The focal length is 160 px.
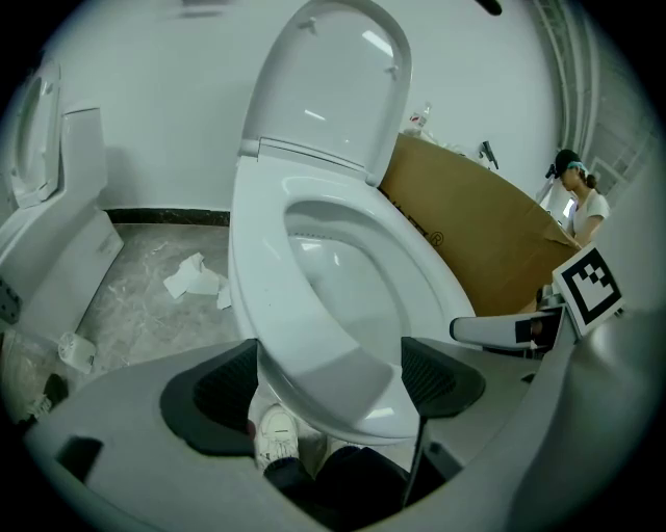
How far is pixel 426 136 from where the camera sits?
0.37 meters

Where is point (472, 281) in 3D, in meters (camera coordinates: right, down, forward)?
(0.275, 0.034, 0.246)

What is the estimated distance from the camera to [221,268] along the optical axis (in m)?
0.58

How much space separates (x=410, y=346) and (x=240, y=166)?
32.6cm

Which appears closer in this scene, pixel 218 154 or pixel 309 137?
pixel 309 137

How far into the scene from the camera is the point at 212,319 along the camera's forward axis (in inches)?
17.30

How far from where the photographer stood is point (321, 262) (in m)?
0.44

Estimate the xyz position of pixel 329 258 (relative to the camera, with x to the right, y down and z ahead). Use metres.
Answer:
(-0.008, -0.015, 0.445)

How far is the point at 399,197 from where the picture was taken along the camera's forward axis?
0.41 m

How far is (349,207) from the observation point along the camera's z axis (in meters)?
0.32

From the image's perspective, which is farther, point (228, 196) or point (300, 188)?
point (228, 196)

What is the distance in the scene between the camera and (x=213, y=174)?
0.53 meters

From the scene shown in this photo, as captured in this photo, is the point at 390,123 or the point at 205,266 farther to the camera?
the point at 205,266

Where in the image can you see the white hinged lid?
[334,83]

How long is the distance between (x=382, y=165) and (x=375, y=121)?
13.5 centimetres

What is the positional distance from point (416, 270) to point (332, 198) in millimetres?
215

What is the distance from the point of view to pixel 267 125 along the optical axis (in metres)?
0.27

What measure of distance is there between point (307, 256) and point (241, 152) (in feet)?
0.96
